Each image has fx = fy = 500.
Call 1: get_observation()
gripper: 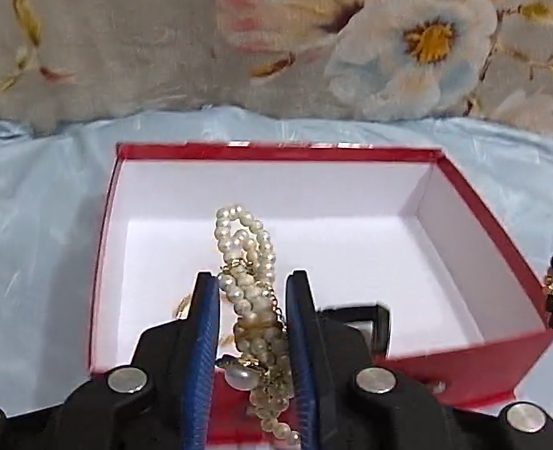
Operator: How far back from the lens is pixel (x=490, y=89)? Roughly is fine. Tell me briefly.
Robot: 63 cm, roughly.
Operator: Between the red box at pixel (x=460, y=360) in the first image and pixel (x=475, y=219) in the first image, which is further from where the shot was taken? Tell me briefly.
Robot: Pixel (x=475, y=219) in the first image, by depth.
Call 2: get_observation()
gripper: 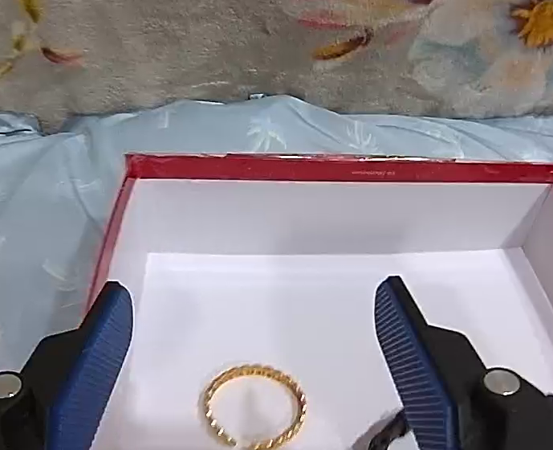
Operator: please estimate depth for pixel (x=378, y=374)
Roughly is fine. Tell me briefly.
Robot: Approximately 31 cm.
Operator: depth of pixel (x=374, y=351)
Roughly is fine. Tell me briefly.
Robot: About 32 cm.
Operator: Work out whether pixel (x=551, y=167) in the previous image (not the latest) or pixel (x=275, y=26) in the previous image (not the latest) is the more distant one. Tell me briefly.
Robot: Pixel (x=551, y=167) in the previous image (not the latest) is the more distant one.
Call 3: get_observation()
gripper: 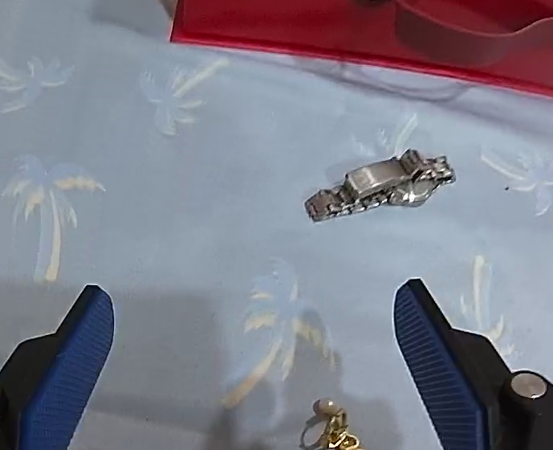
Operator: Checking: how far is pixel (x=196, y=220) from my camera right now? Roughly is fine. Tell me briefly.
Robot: Approximately 19 cm.
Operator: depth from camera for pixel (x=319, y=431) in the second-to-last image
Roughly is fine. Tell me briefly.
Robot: Close to 27 cm.
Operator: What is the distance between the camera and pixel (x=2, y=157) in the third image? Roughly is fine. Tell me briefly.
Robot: Somewhere near 19 cm.
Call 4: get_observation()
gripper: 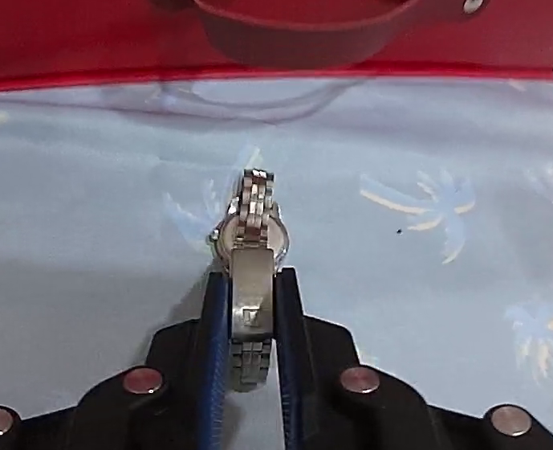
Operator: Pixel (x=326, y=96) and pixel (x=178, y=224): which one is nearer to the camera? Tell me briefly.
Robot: The closer one is pixel (x=178, y=224).
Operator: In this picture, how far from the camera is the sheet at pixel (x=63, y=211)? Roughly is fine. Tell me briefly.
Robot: 16 cm, roughly.
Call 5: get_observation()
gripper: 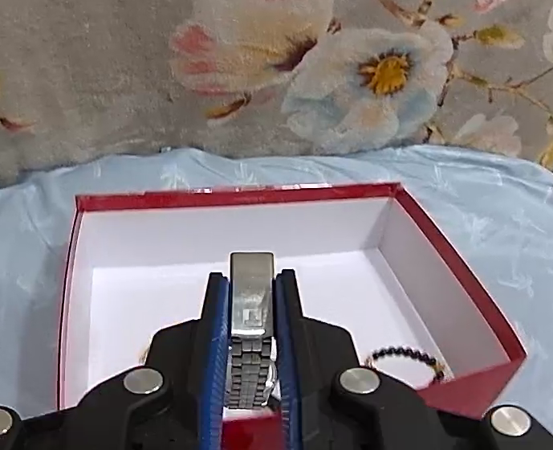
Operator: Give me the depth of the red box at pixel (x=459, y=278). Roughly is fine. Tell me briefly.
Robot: Its depth is about 42 cm.
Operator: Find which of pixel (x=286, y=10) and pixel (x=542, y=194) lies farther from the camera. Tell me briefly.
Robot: Pixel (x=542, y=194) is farther.
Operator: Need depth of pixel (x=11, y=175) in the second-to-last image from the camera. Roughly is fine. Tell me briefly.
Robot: I'd say 16 cm.
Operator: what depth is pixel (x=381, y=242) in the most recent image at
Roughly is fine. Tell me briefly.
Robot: Pixel (x=381, y=242) in the most recent image sits about 55 cm away.
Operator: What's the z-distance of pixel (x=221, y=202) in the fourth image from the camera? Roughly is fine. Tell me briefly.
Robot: 17 cm, roughly.
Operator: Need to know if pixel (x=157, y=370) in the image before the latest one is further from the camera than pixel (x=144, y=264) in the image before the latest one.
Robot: no
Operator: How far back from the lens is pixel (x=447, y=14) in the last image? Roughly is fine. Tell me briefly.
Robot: 53 cm or so.
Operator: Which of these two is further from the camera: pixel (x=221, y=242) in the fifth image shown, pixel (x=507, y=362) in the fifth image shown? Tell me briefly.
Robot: Looks like pixel (x=221, y=242) in the fifth image shown.
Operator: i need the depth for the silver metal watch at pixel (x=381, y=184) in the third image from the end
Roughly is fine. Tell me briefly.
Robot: It's 20 cm away.
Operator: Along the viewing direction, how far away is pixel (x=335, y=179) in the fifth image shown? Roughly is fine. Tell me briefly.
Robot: Maybe 59 cm.
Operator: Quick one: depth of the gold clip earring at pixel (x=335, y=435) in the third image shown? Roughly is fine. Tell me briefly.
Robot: It's 16 cm away.
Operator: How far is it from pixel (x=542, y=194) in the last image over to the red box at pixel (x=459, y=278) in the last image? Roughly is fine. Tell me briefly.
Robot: Roughly 32 cm.
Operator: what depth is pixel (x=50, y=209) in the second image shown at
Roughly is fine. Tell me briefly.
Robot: 37 cm, roughly.
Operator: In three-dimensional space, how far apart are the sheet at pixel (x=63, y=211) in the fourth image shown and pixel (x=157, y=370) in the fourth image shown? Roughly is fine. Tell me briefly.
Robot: Close to 10 cm.
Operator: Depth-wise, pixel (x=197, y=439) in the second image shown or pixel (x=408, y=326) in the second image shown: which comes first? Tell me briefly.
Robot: Pixel (x=408, y=326) in the second image shown is the nearer one.
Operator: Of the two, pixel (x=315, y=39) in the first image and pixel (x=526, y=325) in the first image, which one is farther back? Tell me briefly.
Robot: It's pixel (x=315, y=39) in the first image.
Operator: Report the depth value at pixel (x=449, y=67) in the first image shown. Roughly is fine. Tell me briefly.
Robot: 59 cm, roughly.
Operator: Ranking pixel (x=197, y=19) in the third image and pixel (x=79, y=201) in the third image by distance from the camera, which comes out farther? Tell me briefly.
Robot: Pixel (x=197, y=19) in the third image.
